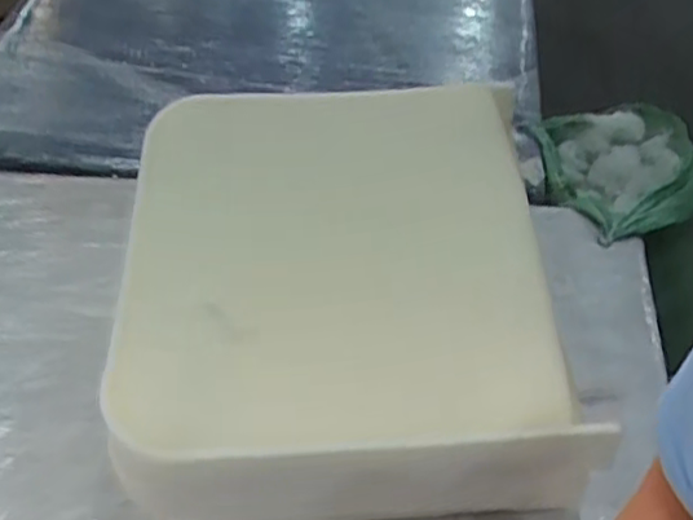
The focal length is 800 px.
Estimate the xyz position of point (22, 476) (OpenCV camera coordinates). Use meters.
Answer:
(-0.327, 0.219, 0.820)

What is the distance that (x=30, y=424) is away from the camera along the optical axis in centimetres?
85.7

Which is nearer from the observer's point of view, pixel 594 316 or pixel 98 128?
pixel 594 316

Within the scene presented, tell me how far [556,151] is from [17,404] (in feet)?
2.531

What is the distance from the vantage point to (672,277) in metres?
1.127

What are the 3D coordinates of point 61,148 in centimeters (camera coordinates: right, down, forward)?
(-40.1, -15.8, 114.1)

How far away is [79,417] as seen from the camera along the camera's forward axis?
85.0 cm

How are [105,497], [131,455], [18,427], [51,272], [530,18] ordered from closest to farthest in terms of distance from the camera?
[131,455] → [105,497] → [18,427] → [51,272] → [530,18]

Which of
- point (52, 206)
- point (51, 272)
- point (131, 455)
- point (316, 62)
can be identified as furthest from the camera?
point (316, 62)

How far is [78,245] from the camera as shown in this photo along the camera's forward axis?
104.6cm

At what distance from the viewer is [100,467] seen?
80.3 centimetres

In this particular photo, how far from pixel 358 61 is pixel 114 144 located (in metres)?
0.393

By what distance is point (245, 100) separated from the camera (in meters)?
0.919

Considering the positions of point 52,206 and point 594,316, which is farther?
point 52,206

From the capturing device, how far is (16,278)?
0.992 meters

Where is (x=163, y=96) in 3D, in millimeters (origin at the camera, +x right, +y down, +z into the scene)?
(-276, -247, 1218)

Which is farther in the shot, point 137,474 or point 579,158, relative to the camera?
point 579,158

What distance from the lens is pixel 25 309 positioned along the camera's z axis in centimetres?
95.6

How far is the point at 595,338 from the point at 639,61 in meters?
0.621

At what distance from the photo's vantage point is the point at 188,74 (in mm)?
1304

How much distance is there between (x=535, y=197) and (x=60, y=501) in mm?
658

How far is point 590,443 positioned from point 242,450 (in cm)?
28.3

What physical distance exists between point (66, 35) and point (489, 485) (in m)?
1.103
